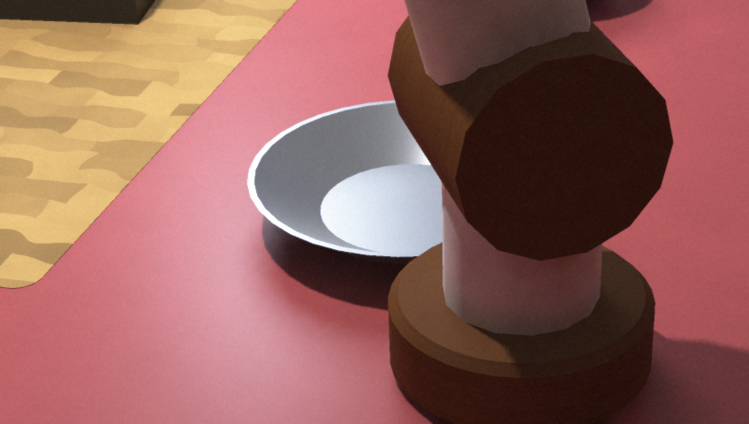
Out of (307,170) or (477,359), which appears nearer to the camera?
(477,359)

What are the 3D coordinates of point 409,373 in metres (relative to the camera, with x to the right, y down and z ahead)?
(0.014, 0.064, 0.643)

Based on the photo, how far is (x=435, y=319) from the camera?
0.64 meters

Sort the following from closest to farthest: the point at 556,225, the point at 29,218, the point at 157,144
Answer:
the point at 556,225, the point at 29,218, the point at 157,144

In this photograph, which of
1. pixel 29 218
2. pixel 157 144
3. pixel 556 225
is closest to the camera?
pixel 556 225

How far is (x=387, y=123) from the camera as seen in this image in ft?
2.72

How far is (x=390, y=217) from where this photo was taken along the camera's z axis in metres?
0.77

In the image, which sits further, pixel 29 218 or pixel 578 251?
pixel 29 218

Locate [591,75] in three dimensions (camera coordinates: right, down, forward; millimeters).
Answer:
(75, -47, 562)

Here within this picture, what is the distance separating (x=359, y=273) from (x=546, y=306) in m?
0.14

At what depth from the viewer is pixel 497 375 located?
61.3cm

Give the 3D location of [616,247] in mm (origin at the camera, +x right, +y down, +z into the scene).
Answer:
(112, 17, 749)

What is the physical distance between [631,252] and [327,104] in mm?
217

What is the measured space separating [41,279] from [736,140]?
0.36 metres

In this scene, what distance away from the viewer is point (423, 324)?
2.092 ft

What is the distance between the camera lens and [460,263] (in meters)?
0.63

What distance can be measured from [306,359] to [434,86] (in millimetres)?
148

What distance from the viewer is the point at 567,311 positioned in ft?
2.06

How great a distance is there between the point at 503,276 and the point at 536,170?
5.8 cm

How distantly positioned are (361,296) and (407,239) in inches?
1.82

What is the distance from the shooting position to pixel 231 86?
0.91 m

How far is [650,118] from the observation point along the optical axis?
0.58 m
